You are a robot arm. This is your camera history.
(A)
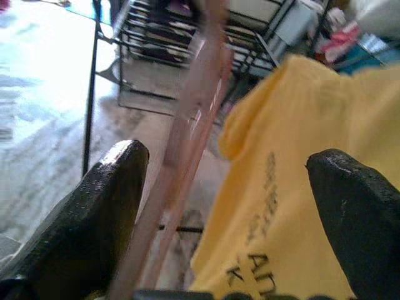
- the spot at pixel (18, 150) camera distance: 37.3 in
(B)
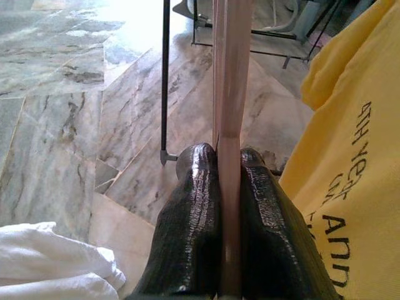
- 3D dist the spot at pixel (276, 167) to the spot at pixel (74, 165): 28.5 in
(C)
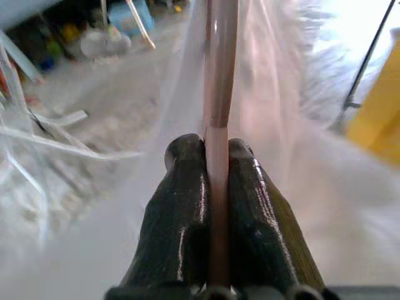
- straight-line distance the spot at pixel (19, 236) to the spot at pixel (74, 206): 9.3 in
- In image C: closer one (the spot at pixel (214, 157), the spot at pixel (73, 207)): the spot at pixel (214, 157)
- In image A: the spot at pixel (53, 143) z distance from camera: 39.9 in
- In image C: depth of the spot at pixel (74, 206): 41.1 in
